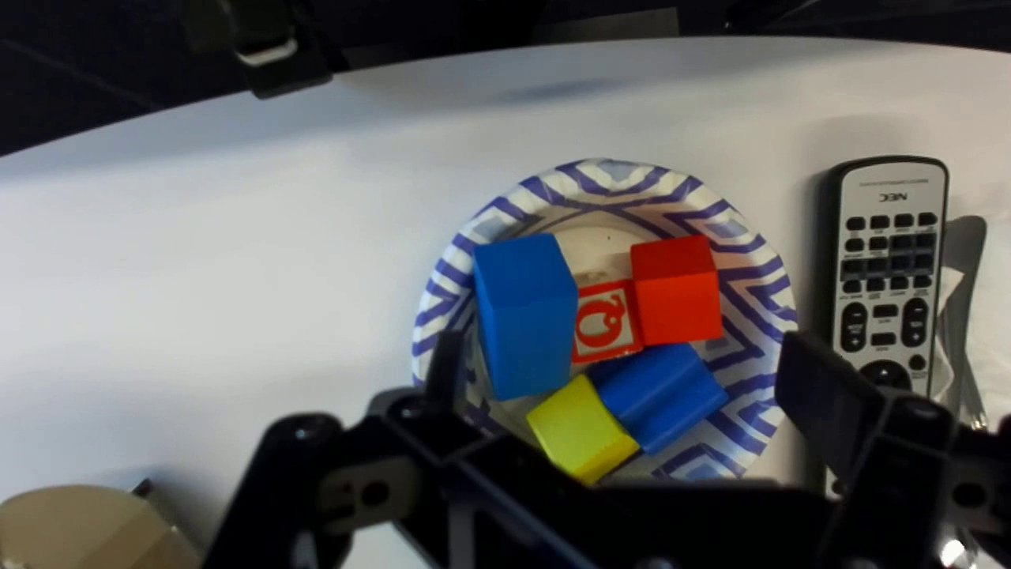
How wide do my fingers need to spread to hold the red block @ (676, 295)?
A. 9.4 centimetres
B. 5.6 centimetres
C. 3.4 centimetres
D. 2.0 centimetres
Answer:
C. 3.4 centimetres
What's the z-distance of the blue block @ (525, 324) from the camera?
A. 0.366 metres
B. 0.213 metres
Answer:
B. 0.213 metres
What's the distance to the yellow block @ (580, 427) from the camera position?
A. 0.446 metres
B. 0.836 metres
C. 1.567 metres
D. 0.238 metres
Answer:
D. 0.238 metres
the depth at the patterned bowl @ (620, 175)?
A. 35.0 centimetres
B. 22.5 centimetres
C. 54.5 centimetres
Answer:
B. 22.5 centimetres
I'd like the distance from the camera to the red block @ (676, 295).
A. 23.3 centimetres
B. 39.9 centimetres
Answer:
A. 23.3 centimetres
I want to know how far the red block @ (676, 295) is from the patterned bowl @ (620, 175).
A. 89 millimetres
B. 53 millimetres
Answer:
B. 53 millimetres
